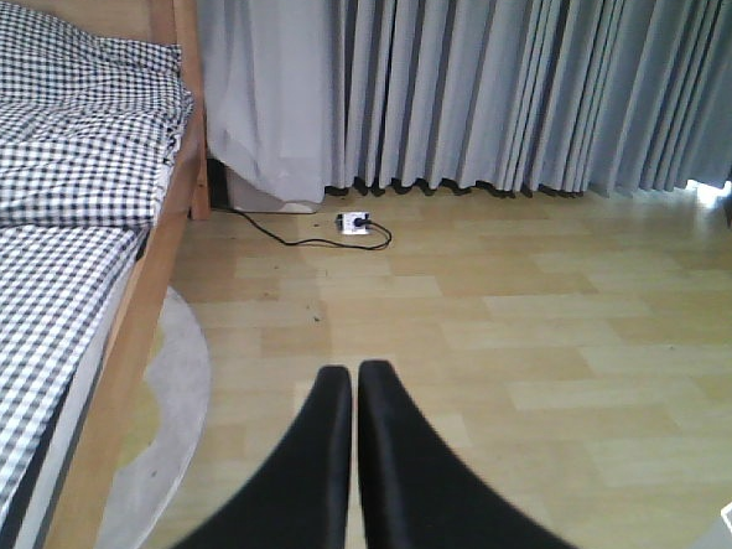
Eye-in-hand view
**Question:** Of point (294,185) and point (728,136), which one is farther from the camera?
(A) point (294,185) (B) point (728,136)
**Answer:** B

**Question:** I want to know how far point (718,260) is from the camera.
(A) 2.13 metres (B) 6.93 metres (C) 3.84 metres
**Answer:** A

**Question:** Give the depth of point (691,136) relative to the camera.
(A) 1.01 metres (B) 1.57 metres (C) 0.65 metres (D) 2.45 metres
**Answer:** D

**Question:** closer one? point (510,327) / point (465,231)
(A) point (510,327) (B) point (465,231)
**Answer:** A

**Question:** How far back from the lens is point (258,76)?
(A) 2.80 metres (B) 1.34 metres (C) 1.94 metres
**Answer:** C

